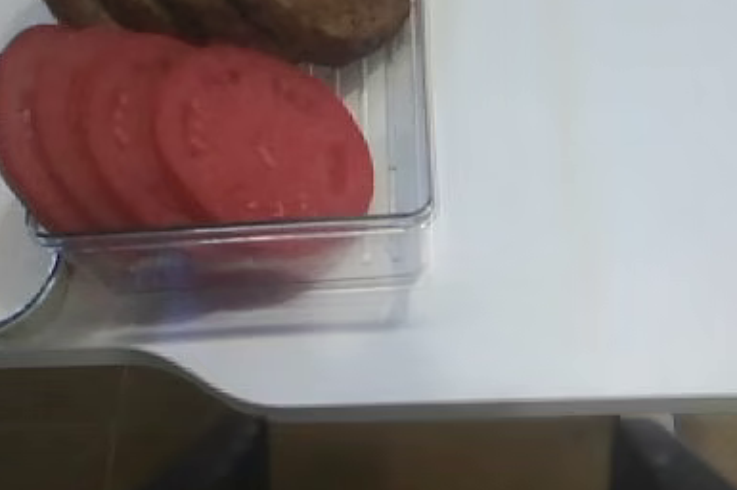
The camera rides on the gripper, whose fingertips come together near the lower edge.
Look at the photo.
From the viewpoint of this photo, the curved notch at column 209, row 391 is 0.34m away.
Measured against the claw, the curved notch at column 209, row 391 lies left.
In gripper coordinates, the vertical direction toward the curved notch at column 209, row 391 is down.
